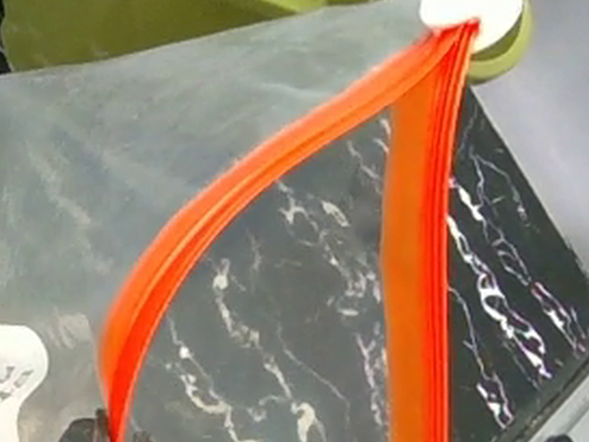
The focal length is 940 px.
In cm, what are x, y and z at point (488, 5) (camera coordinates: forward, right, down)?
(15.6, 2.9, -3.3)

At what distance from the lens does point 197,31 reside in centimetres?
44.5

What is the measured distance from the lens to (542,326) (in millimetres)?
743

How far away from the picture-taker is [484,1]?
0.155 metres

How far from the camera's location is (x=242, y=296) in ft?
1.848

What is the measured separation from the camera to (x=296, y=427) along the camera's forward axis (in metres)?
0.556

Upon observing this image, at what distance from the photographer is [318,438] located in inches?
22.24

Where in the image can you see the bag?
(91, 227)

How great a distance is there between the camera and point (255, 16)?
1.419 ft

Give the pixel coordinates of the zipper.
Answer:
[417, 335]

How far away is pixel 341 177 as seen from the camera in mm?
656
